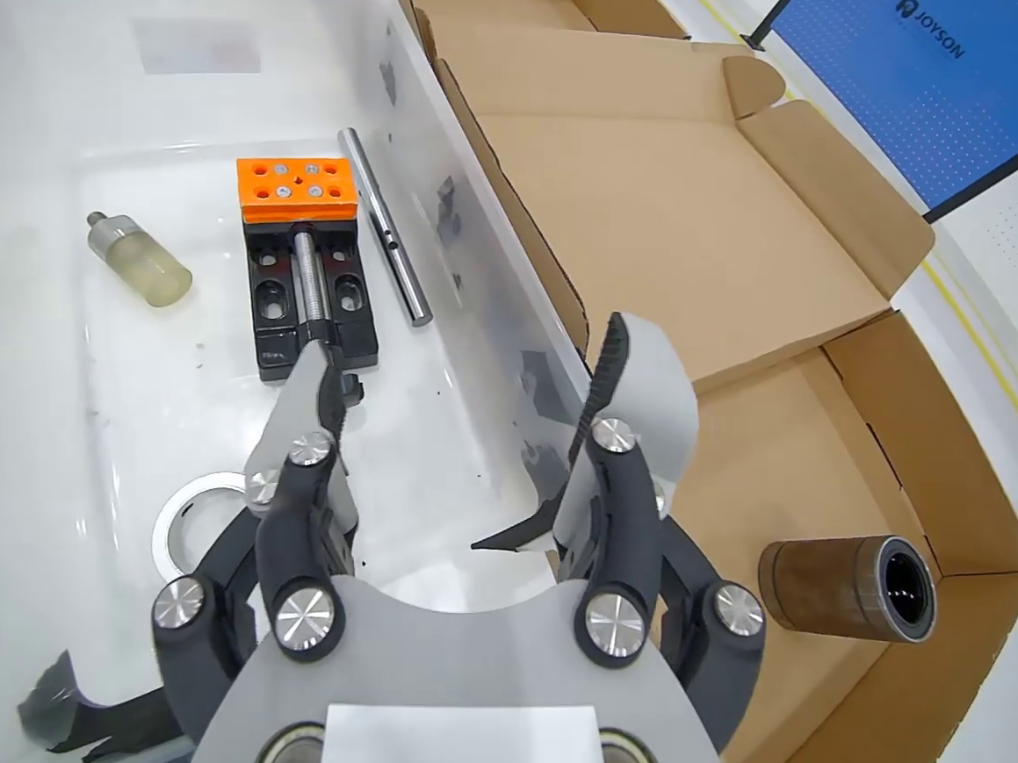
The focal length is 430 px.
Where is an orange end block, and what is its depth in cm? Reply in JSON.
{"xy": [277, 190], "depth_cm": 21.0}
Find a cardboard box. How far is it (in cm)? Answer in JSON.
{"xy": [652, 173], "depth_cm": 29.8}
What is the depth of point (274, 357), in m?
0.205
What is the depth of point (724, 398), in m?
0.297
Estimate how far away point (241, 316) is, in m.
0.228
